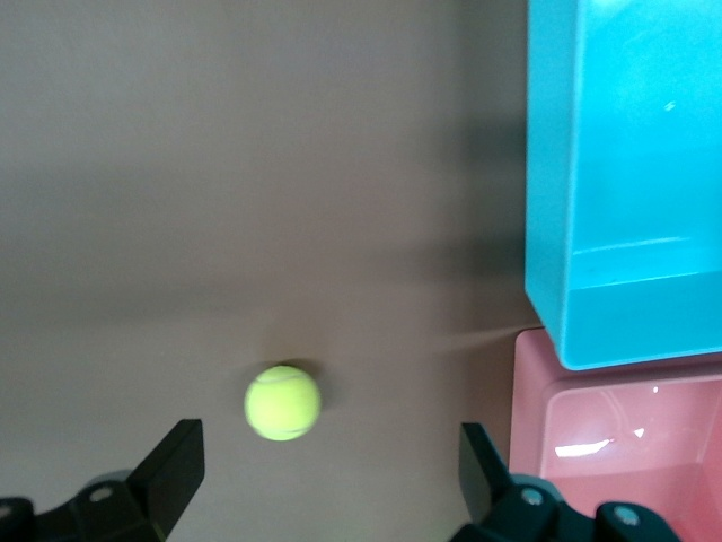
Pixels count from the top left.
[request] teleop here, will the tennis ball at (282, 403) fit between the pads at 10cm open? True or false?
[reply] True
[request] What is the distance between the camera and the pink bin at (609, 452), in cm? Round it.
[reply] About 49cm from the camera.
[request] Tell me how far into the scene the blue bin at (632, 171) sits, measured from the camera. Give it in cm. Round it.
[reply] 36cm.
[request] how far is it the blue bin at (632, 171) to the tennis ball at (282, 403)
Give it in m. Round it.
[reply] Around 0.36m, point to point.
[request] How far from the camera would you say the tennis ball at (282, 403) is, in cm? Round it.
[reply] Its depth is about 40cm.
